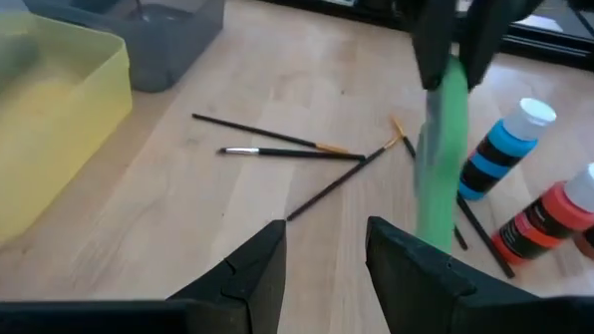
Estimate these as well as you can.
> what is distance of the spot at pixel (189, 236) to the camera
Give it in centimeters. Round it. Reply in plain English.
That's 24 centimeters.
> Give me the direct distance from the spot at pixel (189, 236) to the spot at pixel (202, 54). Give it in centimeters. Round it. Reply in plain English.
Straight line: 25 centimeters.
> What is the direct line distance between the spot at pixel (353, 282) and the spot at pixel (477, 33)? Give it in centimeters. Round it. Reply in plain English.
Just about 18 centimeters.
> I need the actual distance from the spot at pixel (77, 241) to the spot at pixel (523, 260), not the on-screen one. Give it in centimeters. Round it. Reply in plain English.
My estimate is 34 centimeters.
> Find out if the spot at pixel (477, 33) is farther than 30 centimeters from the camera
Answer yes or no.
No.
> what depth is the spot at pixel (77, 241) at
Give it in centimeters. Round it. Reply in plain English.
Close to 23 centimeters.
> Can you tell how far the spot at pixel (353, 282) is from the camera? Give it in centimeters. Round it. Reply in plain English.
That's 23 centimeters.
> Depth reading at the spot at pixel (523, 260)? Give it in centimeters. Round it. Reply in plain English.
The spot at pixel (523, 260) sits about 25 centimeters away.
